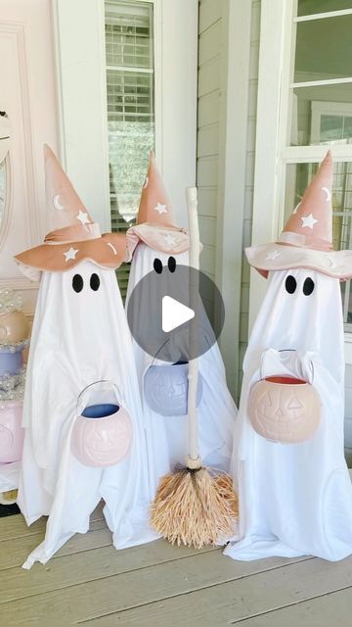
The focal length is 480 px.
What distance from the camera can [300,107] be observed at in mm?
1783

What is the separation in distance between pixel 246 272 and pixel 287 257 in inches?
19.1

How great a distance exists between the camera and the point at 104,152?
6.31 feet

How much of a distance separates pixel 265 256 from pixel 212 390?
1.77 feet

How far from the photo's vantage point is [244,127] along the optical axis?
179cm

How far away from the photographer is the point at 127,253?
1.60 meters

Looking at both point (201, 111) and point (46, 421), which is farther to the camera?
point (201, 111)

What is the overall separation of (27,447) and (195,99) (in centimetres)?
152

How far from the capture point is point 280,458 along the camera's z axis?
153 cm

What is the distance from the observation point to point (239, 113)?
70.2 inches

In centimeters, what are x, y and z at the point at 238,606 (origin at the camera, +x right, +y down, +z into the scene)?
(17, 80, 133)

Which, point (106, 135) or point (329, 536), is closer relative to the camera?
point (329, 536)

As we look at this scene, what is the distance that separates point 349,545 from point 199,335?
0.81 metres

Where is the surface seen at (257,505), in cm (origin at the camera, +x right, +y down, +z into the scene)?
(26, 61, 154)

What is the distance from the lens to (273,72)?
5.65 feet

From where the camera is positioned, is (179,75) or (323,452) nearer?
(323,452)

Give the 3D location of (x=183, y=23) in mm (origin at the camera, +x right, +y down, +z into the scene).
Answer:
(29, -1163, 1942)

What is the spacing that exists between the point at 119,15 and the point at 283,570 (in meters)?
2.06

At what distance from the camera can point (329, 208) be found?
57.4 inches

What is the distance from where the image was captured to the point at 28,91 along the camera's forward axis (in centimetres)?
191

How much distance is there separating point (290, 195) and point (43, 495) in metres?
1.41
